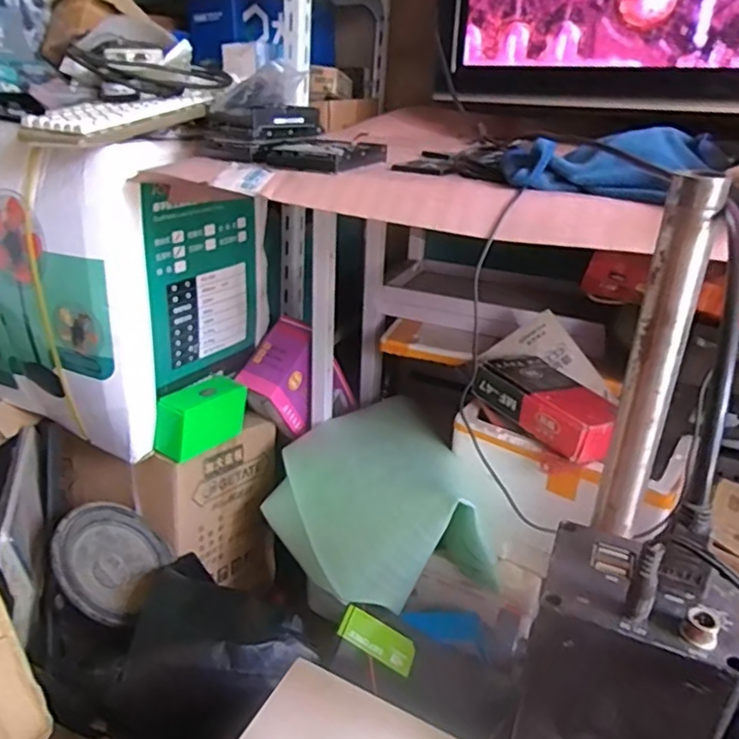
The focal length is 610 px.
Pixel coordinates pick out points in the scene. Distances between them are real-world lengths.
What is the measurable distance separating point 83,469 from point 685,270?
1104 millimetres

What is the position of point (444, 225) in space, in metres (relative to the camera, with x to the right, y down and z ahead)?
(0.077, -0.152, 0.642)

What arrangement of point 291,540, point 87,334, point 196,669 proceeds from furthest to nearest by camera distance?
point 291,540, point 87,334, point 196,669

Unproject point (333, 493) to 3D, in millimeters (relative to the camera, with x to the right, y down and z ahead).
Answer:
(-60, 200, 999)

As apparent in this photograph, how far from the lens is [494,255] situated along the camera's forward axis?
4.306ft

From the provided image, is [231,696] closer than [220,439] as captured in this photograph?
Yes

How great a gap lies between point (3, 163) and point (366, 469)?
0.709 m

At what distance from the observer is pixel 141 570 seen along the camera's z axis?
982 mm

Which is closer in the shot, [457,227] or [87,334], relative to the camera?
[457,227]

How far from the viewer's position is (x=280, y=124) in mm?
768

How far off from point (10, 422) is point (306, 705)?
83.4 centimetres

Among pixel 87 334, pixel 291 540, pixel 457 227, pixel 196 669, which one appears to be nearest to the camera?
pixel 457 227

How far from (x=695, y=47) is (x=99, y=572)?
1224mm

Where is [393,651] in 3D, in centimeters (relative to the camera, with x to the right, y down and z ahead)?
(3.3, 40.5, 90.5)

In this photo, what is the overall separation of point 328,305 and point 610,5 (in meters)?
0.657

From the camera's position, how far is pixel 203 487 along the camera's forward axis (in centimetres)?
105.4

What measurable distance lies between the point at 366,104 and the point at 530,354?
2.306ft

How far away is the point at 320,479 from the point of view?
1.031 metres

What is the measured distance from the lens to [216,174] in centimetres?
74.1

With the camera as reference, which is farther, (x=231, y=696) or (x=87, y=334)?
(x=87, y=334)

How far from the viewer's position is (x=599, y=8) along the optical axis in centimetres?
97.7

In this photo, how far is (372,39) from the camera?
1.322 m

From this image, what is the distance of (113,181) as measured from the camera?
781 millimetres
